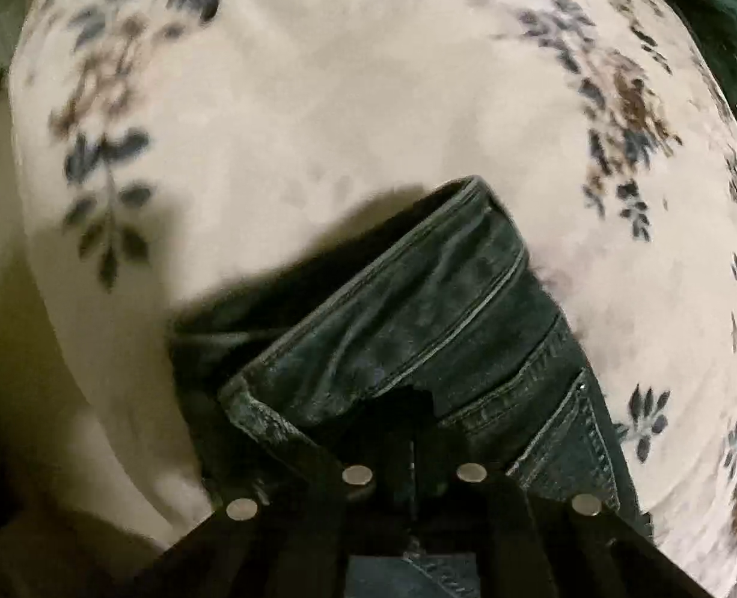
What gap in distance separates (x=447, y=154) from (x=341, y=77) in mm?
74

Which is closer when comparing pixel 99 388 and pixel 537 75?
pixel 99 388

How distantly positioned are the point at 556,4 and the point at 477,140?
239 mm

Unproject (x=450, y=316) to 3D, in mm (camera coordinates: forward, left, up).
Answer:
(133, -30, -6)

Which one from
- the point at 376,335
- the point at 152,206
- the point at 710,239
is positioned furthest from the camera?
the point at 710,239

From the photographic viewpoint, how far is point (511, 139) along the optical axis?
18.7 cm

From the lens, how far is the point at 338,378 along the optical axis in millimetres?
122

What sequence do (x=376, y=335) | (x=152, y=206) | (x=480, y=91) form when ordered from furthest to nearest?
(x=480, y=91), (x=152, y=206), (x=376, y=335)

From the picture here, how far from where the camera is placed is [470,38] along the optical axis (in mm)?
193

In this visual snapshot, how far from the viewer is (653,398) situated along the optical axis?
193mm

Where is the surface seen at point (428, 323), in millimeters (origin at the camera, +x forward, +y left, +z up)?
(131, -21, -9)

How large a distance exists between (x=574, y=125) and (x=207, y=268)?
0.231m

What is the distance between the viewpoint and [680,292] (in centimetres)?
20.8

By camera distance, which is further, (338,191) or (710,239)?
(710,239)

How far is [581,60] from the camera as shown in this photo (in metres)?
0.211

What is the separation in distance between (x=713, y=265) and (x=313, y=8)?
1.307 ft

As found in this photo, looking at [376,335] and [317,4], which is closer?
[376,335]

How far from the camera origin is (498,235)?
142mm

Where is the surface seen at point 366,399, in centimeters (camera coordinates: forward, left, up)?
(12.3, 0.1, -3.4)

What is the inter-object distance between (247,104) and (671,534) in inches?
17.73

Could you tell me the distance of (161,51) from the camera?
0.532 feet

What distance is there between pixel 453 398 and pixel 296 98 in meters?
0.166

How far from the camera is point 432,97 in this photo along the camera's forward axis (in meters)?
0.184
